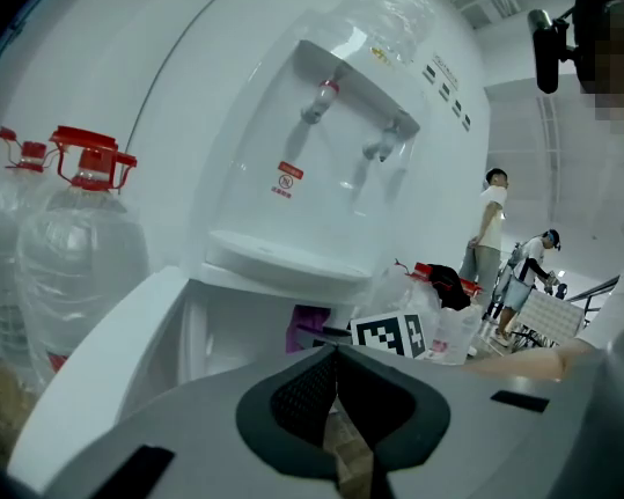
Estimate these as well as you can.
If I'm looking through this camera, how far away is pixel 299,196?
It's 234 millimeters away.
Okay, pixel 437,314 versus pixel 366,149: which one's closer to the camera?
Pixel 366,149 is closer to the camera.
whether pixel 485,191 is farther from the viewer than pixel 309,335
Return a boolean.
True
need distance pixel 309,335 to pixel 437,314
Roughly 453 millimeters in a straight line.
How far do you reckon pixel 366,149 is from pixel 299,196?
Best guess: 134 millimeters.
